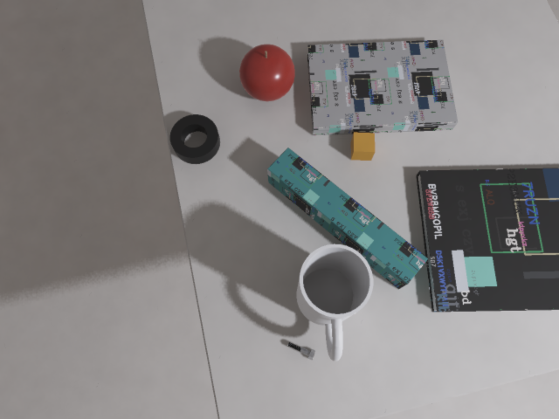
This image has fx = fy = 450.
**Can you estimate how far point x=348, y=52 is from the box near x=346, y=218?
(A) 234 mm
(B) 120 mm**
(A) 234 mm

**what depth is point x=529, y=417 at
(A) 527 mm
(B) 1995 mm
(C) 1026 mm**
(C) 1026 mm

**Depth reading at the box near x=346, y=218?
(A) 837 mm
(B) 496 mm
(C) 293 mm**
(B) 496 mm

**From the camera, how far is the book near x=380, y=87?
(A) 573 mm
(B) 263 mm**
(A) 573 mm

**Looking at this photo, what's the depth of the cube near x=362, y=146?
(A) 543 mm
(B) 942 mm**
(A) 543 mm

